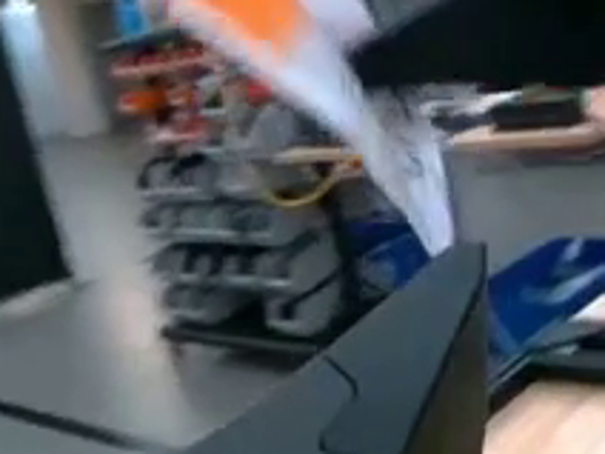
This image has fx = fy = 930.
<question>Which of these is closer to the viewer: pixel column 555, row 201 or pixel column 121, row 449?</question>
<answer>pixel column 121, row 449</answer>
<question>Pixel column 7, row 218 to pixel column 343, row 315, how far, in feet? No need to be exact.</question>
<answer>7</answer>
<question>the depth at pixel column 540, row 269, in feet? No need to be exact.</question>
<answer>10</answer>
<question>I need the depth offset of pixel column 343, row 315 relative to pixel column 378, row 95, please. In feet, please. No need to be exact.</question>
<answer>10</answer>
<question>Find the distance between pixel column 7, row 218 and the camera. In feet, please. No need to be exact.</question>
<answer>16</answer>
